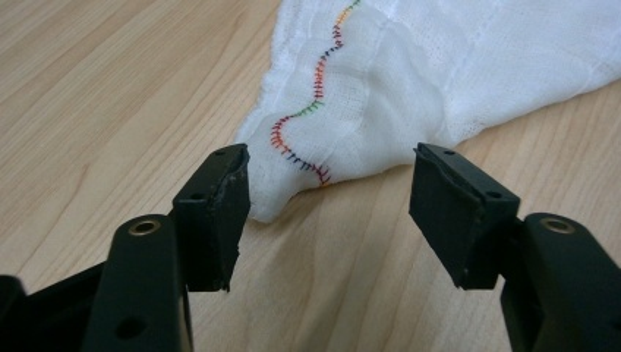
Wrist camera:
What's the distance to the surface at 82,103 from the camera position, in inches? Roughly is fine. Return JSON. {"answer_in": 6}
What's the distance to the surface at 475,128 from the camera position, in inches? Roughly is fine. Return JSON. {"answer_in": 5}
What's the distance to the surface at 470,324 from the camera position, in inches? Roughly is fine. Return JSON. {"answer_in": 4}
What's the distance to the surface at 299,31 from the camera position, in inches? Roughly is fine. Return JSON. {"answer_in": 6}
What's the distance to the surface at 179,182 from the camera position, in inches? Roughly is fine. Return JSON. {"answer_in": 6}
What's the distance to the surface at 196,310 from the camera position, in inches? Roughly is fine. Return JSON. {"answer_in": 5}
please estimate depth for the surface at 220,84
I need it in inches. Roughly is fine. Return JSON. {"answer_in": 6}
